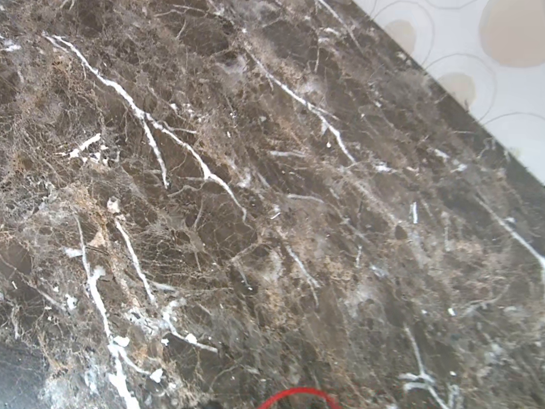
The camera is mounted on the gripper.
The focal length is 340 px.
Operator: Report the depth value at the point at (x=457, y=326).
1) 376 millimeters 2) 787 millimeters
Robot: 1
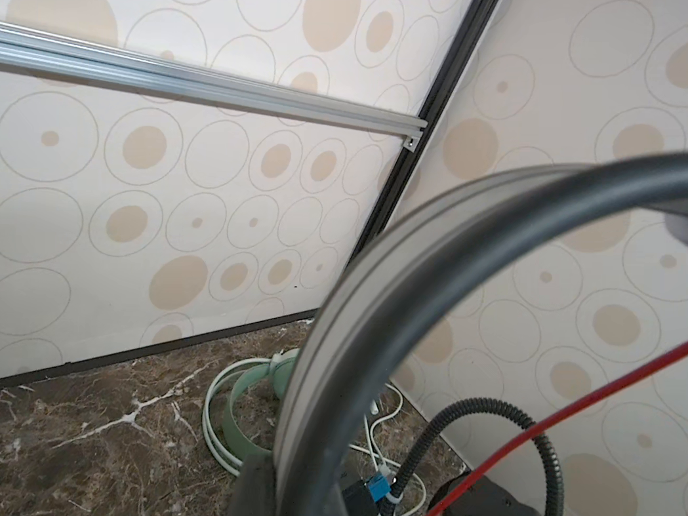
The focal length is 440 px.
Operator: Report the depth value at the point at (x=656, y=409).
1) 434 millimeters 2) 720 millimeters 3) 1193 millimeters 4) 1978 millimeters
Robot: 2
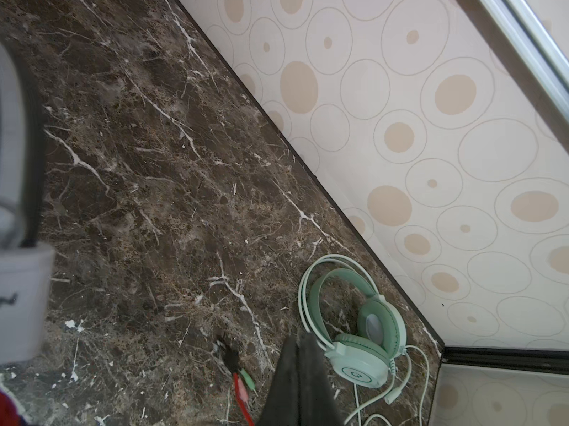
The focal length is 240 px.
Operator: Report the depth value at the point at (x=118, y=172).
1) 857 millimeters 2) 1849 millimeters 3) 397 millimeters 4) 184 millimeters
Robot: 3
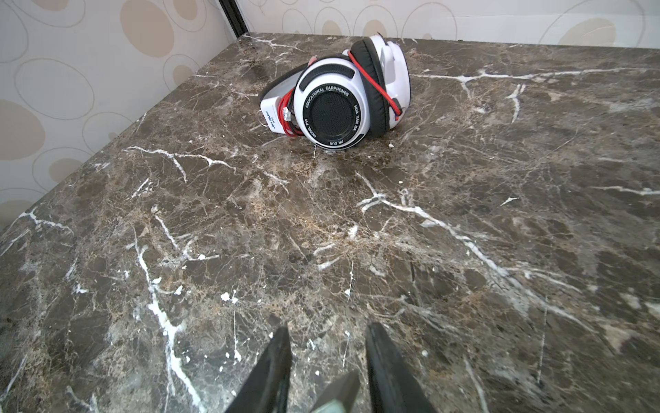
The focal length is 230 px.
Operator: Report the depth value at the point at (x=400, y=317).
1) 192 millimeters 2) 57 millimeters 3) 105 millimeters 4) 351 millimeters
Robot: 1
